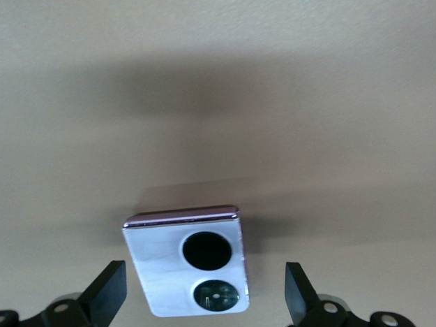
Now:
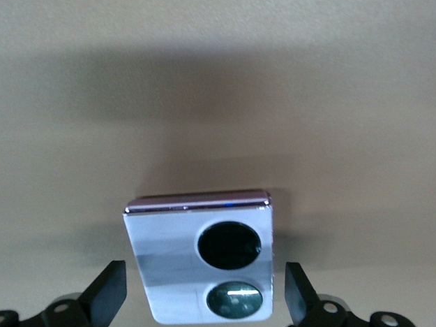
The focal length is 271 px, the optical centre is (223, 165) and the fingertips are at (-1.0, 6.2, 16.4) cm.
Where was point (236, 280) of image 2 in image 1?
[215, 279]
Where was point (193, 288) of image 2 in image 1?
[181, 286]
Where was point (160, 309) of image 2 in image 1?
[156, 304]
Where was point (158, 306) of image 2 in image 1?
[155, 302]
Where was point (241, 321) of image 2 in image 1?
[223, 313]
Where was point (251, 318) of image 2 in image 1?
[231, 310]
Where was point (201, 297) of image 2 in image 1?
[188, 293]
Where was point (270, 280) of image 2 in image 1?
[243, 279]
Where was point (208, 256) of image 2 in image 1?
[191, 259]
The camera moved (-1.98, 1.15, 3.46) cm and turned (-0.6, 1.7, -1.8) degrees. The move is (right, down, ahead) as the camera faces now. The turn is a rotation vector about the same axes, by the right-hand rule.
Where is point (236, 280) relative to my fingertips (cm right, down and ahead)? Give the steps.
Match in image 1: (215, 279)
Lens distortion: small
With the camera's turn undone = (215, 279) rotated by (0.6, -1.7, 1.8) degrees = (203, 275)
Disparity in x = 203 - 236 = -33 px
Pixels from centre = 203 - 223 = -20 px
Depth = (focal length * move right - pixels from centre * move ahead) / disparity = (271 * (-1.98) - (-20) * 3.46) / (-33) = (-536.58 - (-69.2)) / (-33) = -467.38 / (-33) = 14.2 cm
Right of the camera = (x - centre x) * depth / focal length = (236 - 223) * 14.2 / 271 = 0.7 cm
Down from the camera = (y - centre y) * depth / focal length = (280 - 165) * 14.2 / 271 = 6.0 cm
Offset = (right, down, depth) - fingertips = (0.7, 6.0, 14.2) - (-1.0, 6.2, 16.4) = (1.7, -0.2, -2.2) cm
Would the fingertips close on that exact spot? yes
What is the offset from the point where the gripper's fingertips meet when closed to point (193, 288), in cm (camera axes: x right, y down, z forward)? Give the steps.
Match in image 1: (181, 286)
Lens distortion: small
With the camera's turn undone = (181, 286) rotated by (0.6, -1.7, 1.8) degrees = (169, 282)
Disparity in x = 169 - 193 = -24 px
Pixels from centre = 169 - 223 = -54 px
Depth = (focal length * move right - pixels from centre * move ahead) / disparity = (271 * (-1.98) - (-54) * 3.46) / (-24) = (-536.58 - (-186.84)) / (-24) = -349.74 / (-24) = 14.6 cm
Right of the camera = (x - centre x) * depth / focal length = (193 - 223) * 14.6 / 271 = -1.6 cm
Down from the camera = (y - centre y) * depth / focal length = (288 - 165) * 14.6 / 271 = 6.6 cm
Offset = (right, down, depth) - fingertips = (-1.6, 6.6, 14.6) - (-1.0, 6.2, 16.4) = (-0.6, 0.4, -1.8) cm
Would the fingertips close on that exact spot? yes
